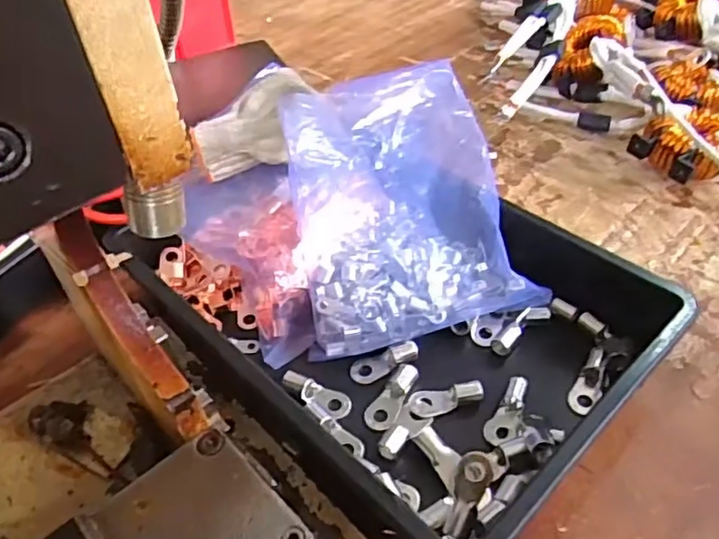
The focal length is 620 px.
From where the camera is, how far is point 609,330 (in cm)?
45.9

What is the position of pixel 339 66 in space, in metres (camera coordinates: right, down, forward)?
(-0.026, -0.261, 0.792)

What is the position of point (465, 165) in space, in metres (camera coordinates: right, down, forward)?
(0.083, -0.082, 0.486)

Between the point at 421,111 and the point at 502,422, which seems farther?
the point at 421,111

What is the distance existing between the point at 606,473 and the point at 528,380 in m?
0.075

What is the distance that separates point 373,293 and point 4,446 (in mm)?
267

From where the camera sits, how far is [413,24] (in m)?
0.857

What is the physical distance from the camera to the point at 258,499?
300 millimetres

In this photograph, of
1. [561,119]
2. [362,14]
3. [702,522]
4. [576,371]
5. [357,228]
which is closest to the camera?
[702,522]

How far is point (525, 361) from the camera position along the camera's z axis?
445 millimetres

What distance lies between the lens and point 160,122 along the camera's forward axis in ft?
0.460

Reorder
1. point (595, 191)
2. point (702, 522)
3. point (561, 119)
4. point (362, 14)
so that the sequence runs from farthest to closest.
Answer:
point (362, 14) > point (561, 119) > point (595, 191) > point (702, 522)

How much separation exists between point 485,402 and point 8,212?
0.357m

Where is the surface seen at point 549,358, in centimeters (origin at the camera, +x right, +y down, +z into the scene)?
(13.6, 6.4, 44.2)

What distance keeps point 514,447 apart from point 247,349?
20.7 cm

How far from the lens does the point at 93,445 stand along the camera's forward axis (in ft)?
1.319

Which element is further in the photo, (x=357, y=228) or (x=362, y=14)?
(x=362, y=14)

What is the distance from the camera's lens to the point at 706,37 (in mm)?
655

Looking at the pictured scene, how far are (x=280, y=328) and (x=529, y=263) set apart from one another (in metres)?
0.202

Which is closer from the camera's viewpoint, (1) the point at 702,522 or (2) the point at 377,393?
(1) the point at 702,522

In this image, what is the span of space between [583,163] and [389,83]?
0.764 feet

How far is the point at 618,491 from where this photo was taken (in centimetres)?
38.3

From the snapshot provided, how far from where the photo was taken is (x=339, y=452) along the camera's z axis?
343 millimetres
